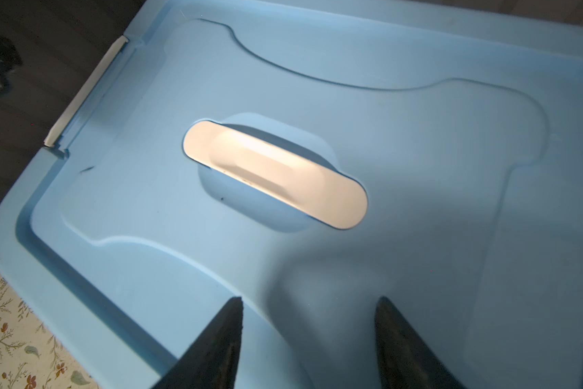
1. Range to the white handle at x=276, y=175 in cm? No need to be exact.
around 12 cm
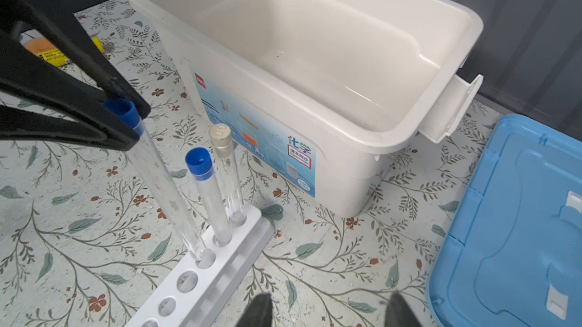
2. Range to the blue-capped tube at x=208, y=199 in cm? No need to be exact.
around 24 cm
